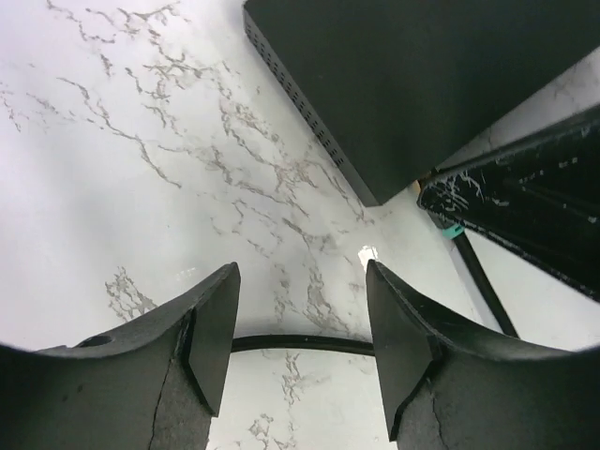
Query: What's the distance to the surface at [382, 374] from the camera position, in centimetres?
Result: Roughly 11.9 cm from the viewpoint.
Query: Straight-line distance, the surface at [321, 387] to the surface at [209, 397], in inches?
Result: roughly 3.5 in
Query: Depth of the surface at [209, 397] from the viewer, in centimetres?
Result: It's roughly 10.2 cm from the lens.
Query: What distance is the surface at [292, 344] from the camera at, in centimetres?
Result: About 17.3 cm.
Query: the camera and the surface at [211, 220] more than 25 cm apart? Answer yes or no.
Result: no
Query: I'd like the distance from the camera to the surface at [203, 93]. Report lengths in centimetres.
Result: Estimated at 16.9 cm.
